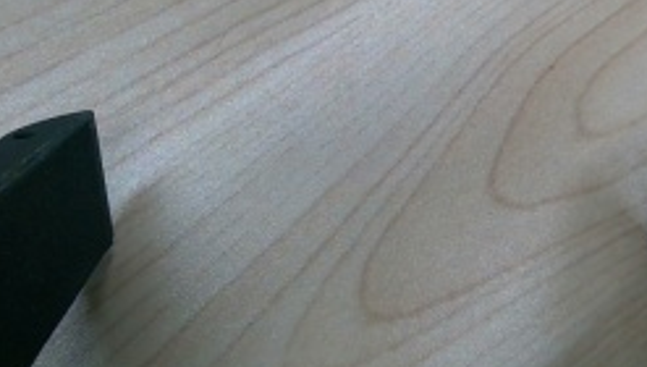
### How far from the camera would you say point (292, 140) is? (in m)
0.080 m.

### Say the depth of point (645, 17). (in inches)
3.4 in.

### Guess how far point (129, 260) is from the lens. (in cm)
7.4 cm.

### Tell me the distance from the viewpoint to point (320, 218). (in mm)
76 mm.

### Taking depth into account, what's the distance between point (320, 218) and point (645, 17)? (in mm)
61 mm.

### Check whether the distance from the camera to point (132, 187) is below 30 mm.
Nope.

